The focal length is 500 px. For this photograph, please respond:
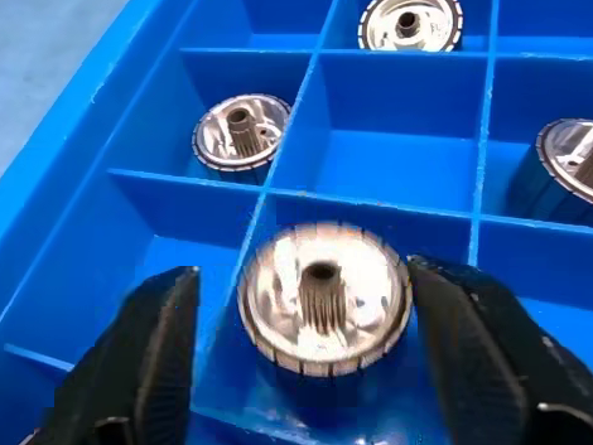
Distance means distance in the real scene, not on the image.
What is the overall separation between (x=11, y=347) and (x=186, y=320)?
0.164ft

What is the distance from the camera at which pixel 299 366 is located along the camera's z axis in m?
0.11

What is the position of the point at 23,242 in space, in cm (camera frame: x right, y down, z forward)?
(-6.8, 0.5, 11.9)

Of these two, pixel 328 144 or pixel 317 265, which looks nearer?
pixel 317 265

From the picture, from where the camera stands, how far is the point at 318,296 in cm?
11.2

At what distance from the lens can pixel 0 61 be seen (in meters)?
0.33

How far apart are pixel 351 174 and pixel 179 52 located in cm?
7.8

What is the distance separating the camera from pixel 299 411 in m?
0.14

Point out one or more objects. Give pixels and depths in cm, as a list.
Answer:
- roller (323, 296): 11.2 cm

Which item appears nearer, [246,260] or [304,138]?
[246,260]

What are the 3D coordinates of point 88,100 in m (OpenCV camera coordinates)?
(-0.061, -0.036, 0.140)

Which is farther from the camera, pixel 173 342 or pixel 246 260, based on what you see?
pixel 246 260

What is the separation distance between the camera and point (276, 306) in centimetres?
11.7

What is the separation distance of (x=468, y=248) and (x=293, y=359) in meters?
0.06

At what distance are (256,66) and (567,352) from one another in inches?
5.54

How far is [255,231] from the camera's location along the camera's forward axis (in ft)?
0.43

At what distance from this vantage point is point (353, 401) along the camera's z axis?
12.2 centimetres

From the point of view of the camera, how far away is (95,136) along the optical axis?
0.14 meters
